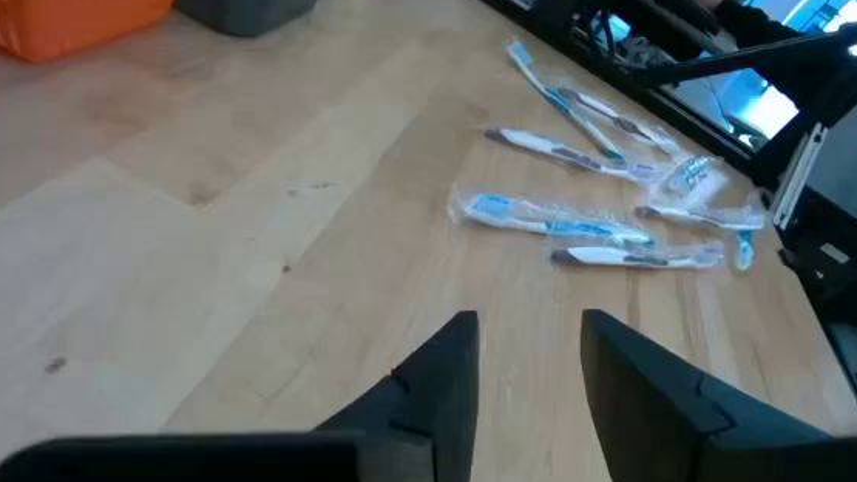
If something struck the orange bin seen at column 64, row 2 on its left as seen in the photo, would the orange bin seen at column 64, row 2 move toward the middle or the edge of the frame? The middle
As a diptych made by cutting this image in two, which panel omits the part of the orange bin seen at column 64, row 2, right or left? Right
